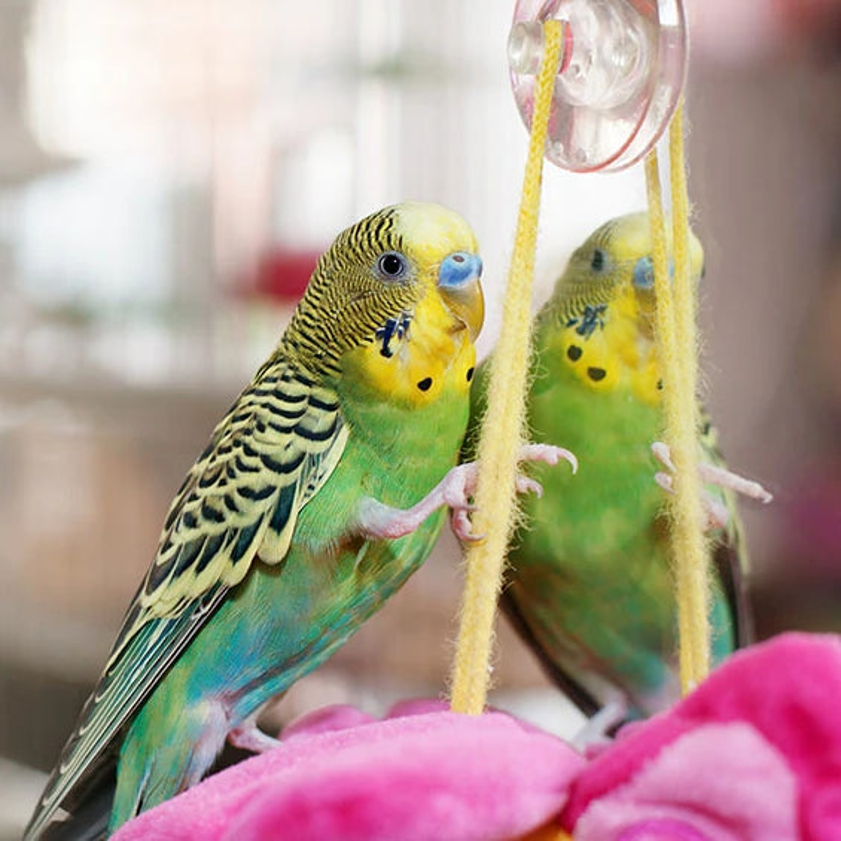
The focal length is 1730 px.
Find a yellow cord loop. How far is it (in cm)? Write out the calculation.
Location: (505, 414)
Endpoints: (469, 712), (552, 21)
Apparent span = √((552 − 469)² + (712 − 21)²) = 696 px
Real span ≈ 12.4 cm
Distance from the camera = focal length × real span / apparent span = 1730 × 12.4 / 696 = 30.8 cm
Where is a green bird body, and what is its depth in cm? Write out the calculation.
Location: (286, 517)
Endpoints: (94, 834), (465, 226)
Apparent span = √((465 − 94)² + (834 − 226)²) = 712 px
Real span ≈ 13.0 cm
Distance from the camera = focal length × real span / apparent span = 1730 × 13.0 / 712 = 31.6 cm
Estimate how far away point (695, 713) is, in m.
0.26
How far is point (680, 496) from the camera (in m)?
0.34
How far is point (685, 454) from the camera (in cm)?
33.4
